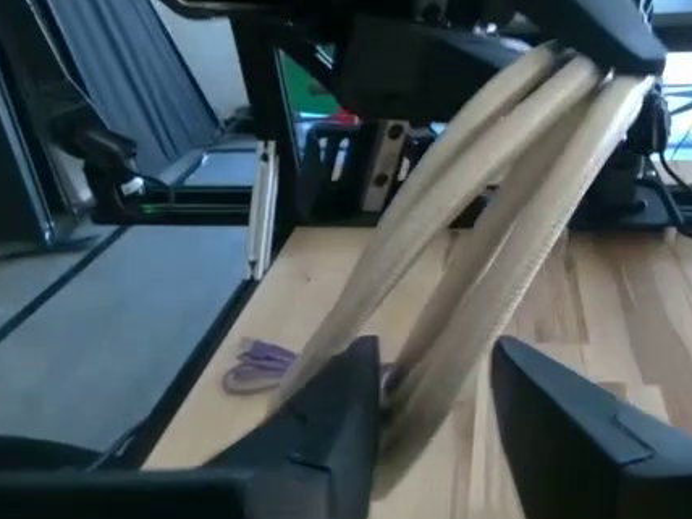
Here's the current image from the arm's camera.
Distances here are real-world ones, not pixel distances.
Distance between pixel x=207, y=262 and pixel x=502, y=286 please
Approx. 91.9 inches
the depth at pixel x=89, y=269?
Approx. 95.5 inches
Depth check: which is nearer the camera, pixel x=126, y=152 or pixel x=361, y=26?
Pixel x=361, y=26
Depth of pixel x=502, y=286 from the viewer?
Approx. 3.3 inches
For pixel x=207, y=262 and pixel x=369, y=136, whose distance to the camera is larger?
Pixel x=207, y=262
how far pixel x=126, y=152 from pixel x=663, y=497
Approx. 29.3 inches
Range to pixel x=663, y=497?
Approx. 1.9 inches
